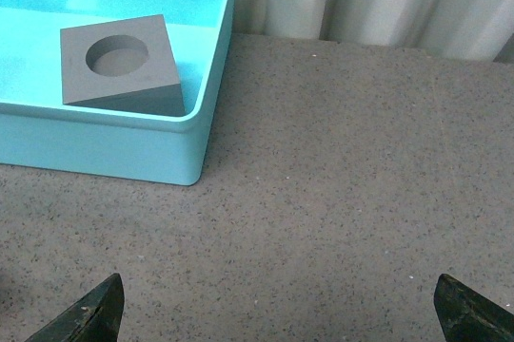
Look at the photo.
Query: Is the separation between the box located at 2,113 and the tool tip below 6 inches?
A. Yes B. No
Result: B
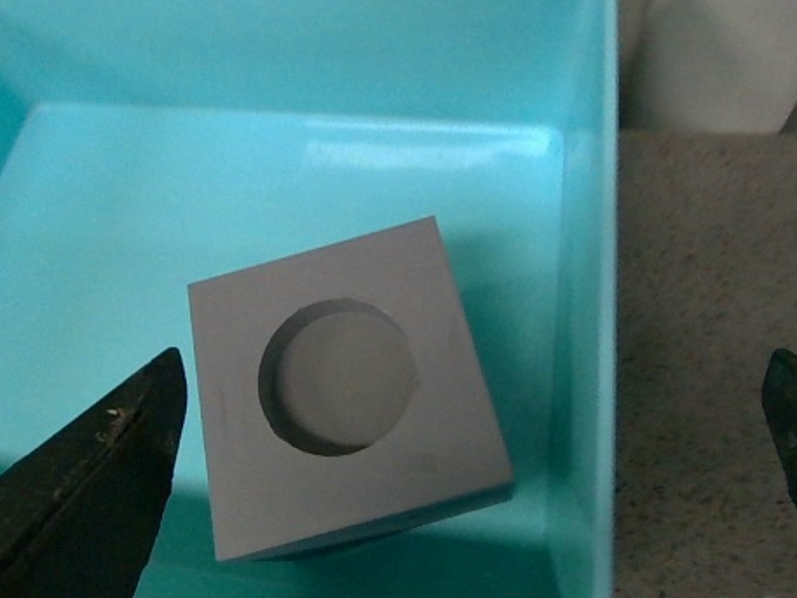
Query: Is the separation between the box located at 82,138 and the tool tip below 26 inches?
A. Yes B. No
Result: A
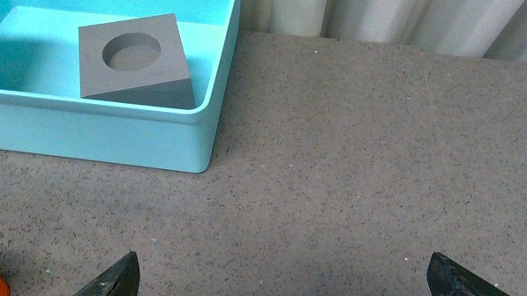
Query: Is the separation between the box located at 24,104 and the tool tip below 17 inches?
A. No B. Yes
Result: B
